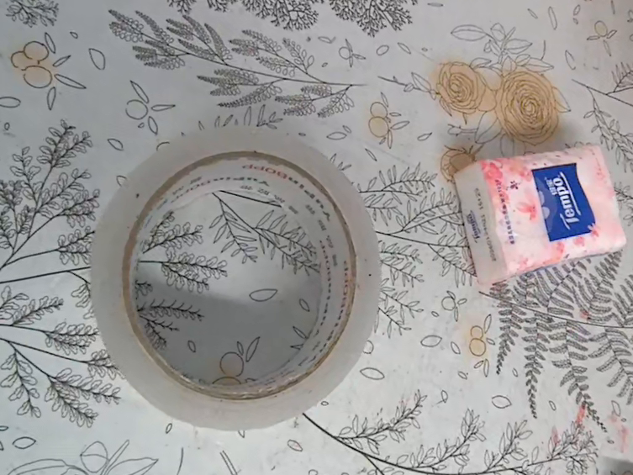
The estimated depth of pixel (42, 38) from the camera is 23.8 cm.
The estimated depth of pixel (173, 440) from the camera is 22.7 cm.
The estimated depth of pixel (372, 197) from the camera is 26.4 cm.
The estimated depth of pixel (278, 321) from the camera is 24.4 cm.
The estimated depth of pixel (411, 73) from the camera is 28.0 cm.
